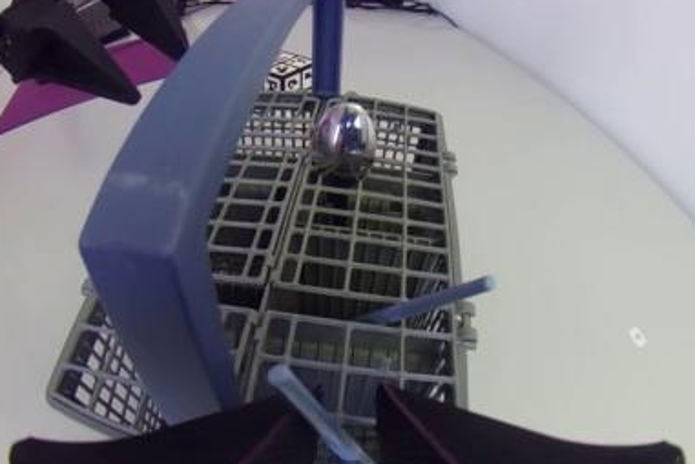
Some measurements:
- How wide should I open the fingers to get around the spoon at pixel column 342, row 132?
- roughly 3.0 cm
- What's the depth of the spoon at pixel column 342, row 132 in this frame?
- roughly 18.2 cm
